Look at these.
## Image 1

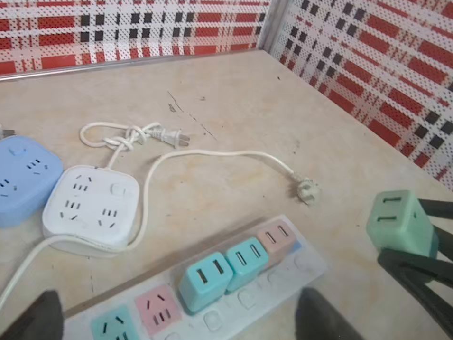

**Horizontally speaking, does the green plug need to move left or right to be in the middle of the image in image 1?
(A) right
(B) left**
(B)

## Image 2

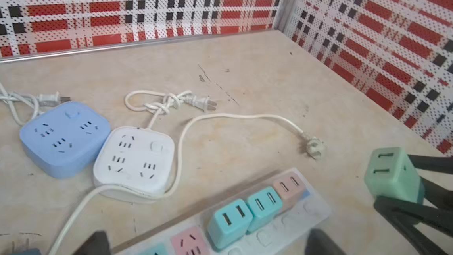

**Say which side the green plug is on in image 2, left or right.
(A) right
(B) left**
(A)

